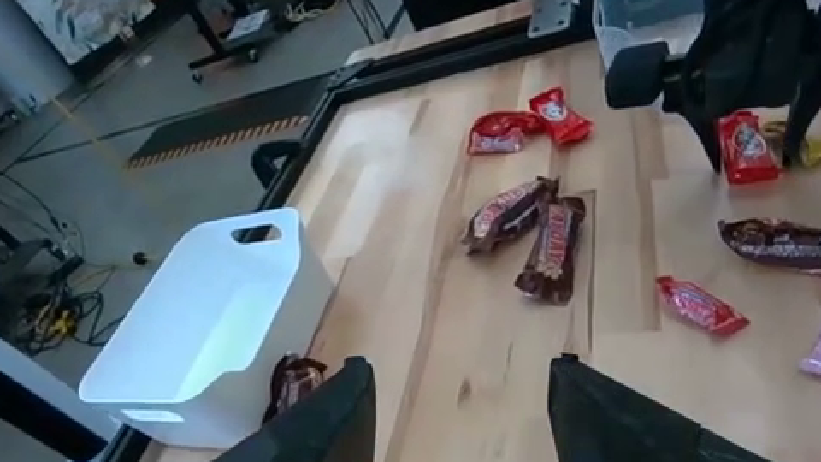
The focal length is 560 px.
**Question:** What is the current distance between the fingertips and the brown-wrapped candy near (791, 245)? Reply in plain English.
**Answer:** The brown-wrapped candy near (791, 245) is located 32.0 cm from the end effector's fingertips.

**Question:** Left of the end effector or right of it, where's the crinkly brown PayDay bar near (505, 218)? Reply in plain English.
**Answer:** Compared with the jaws, the crinkly brown PayDay bar near (505, 218) is off to the right.

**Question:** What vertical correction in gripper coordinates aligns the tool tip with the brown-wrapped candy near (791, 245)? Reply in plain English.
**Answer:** The gripper's vertical error to the brown-wrapped candy near (791, 245), expressed in its own frame, is 3.7 cm down.

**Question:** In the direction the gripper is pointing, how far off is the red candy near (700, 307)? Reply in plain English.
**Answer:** The fingertips would draw even with the red candy near (700, 307) after a forward move of 22.2 cm.

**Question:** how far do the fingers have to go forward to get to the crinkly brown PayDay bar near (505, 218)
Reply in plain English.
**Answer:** Along the gripper's pointing direction, the crinkly brown PayDay bar near (505, 218) lies ahead of the fingertips by 34.9 cm.

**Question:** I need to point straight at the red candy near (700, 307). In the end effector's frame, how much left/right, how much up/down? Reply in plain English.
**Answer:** To center the red candy near (700, 307) on the tool axis, the gripper moves 16.7 cm right and 7.5 cm down.

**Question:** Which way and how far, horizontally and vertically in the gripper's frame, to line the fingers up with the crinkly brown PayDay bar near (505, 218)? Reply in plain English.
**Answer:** To line the gripper up with the crinkly brown PayDay bar near (505, 218) in its own frame, it should move 6.3 cm right and 4.9 cm down.

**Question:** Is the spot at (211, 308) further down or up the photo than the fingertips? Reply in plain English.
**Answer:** The spot at (211, 308) is further up in the photo.

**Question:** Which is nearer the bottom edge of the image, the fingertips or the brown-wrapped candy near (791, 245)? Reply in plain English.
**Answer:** The fingertips are closer to the bottom edge than the brown-wrapped candy near (791, 245).

